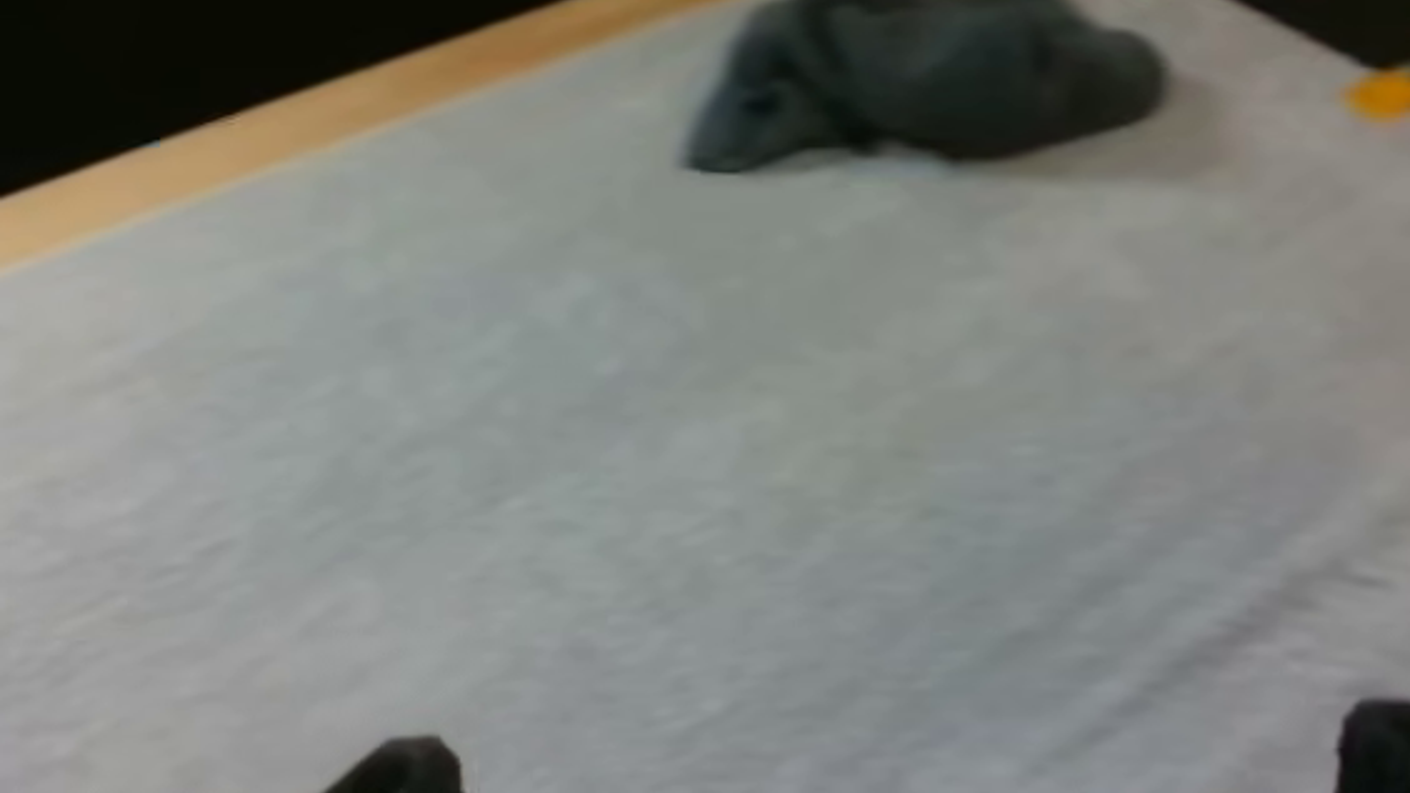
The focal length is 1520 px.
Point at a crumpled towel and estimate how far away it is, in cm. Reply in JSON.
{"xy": [926, 56], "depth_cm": 64.8}
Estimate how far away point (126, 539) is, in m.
0.510
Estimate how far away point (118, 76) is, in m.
1.083
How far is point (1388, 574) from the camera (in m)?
0.509
